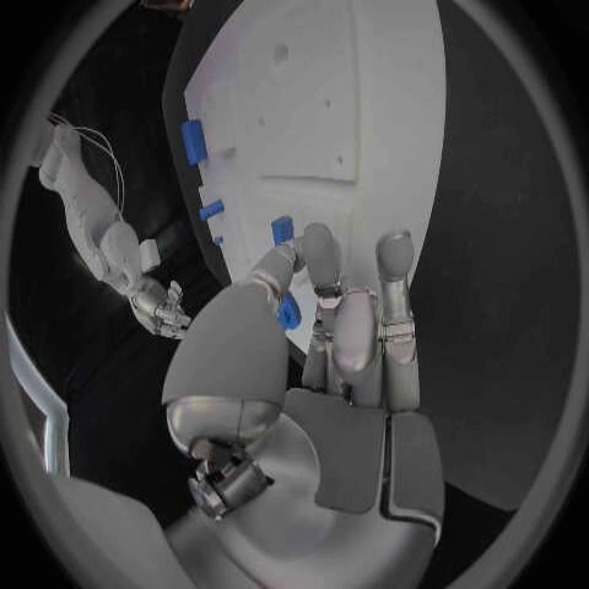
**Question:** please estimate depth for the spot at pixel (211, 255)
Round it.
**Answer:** 20in

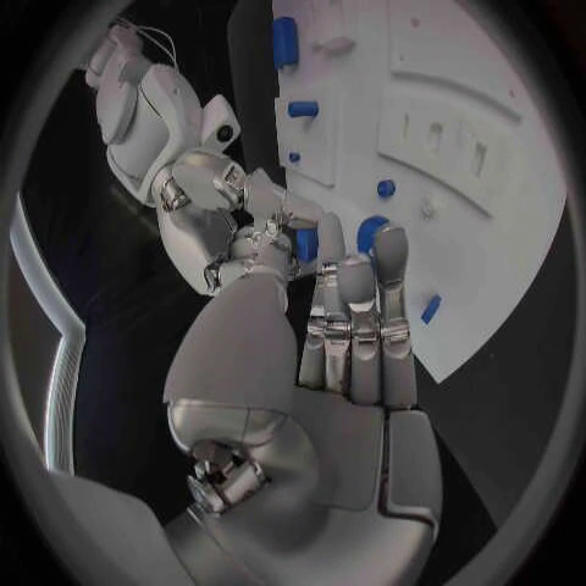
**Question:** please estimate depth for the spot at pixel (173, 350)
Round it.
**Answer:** 27in

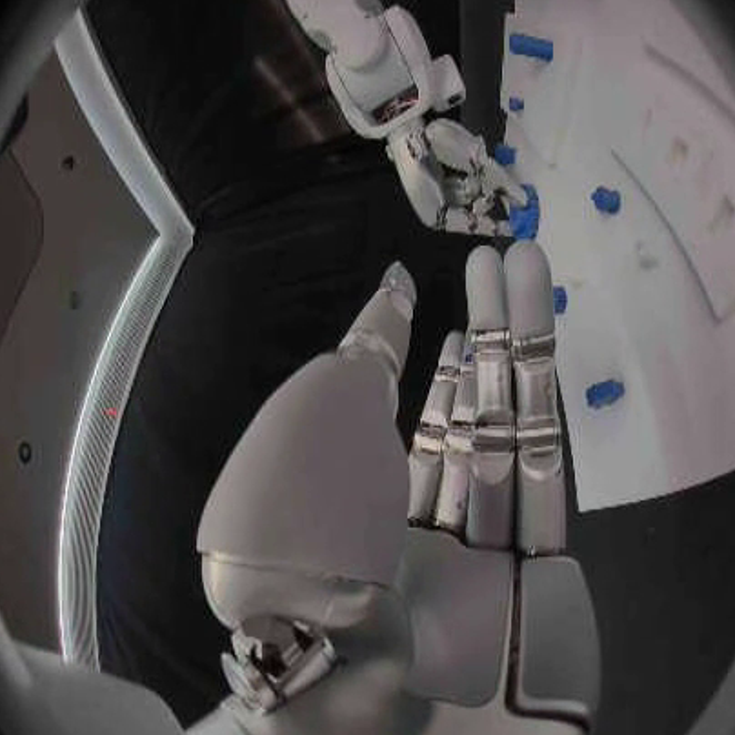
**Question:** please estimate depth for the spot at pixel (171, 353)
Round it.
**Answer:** 38in

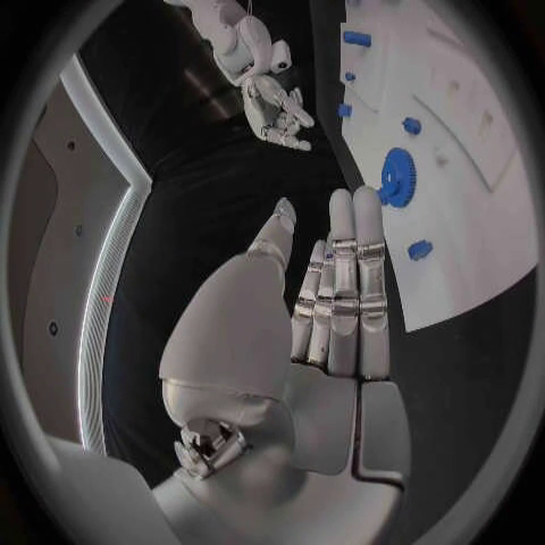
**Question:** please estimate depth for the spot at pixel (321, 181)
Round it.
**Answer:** 34in

